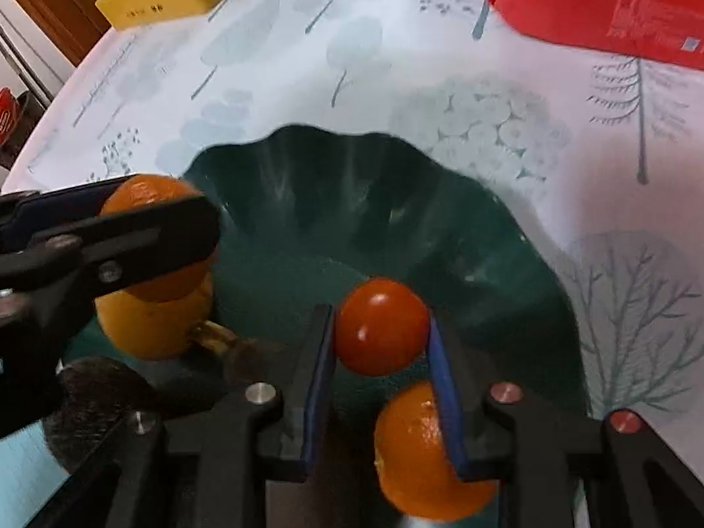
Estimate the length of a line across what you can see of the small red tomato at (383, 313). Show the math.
Actual span ≈ 2.8 cm
Edges: (375, 375), (388, 279)
Span in the image = √((388 - 375)² + (375 - 279)²) = 97 px
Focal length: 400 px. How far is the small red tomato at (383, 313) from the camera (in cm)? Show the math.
Distance from the camera = focal length · actual span / span in the image = 400 · 2.8 / 97 = 11.5 cm
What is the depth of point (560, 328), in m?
0.117
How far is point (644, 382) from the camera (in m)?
0.120
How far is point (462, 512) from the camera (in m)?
0.089
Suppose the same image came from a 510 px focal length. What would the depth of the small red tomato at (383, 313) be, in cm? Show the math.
Distance from the camera = focal length · actual span / span in the image = 510 · 2.8 / 97 = 14.7 cm
